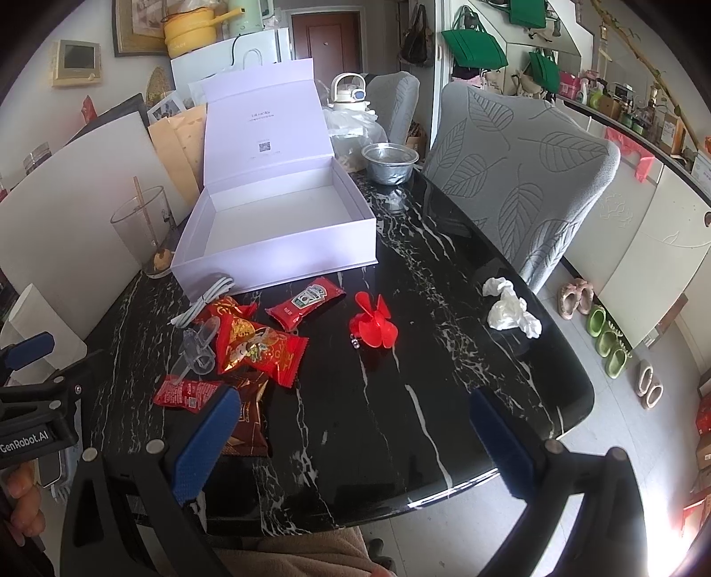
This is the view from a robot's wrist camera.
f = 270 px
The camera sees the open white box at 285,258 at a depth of 10.8 in.
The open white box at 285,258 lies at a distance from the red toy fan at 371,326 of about 4.8 in.
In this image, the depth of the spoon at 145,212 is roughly 9.7 in.
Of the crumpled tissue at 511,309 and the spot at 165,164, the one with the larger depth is the spot at 165,164.
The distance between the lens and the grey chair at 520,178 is 15.4 in.
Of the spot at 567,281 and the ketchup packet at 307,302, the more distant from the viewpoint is the spot at 567,281.
